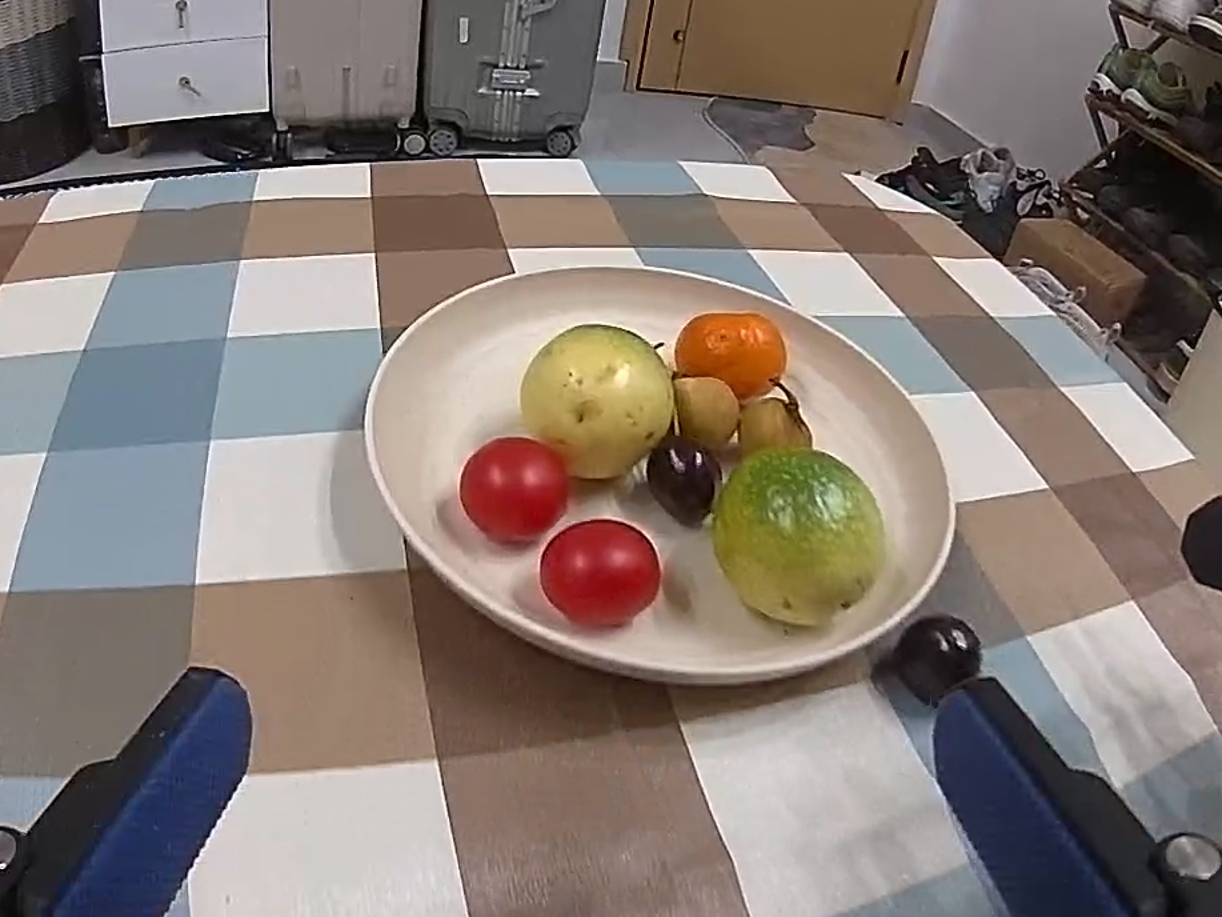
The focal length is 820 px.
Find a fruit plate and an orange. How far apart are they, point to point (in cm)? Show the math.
Fruit plate: at (445, 383), depth: about 29.2 cm
Orange: at (733, 347), depth: about 29.3 cm
Gap across the image: about 10.5 cm
Depth gap = 29.3 - 29.2 = 0.1 cm
Total distance = sqrt(gap across the image^2 + depth gap^2) = sqrt(10.5^2 + 0.1^2) = 10.5 cm
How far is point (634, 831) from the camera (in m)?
0.19
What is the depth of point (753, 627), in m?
0.24
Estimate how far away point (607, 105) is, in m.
1.97
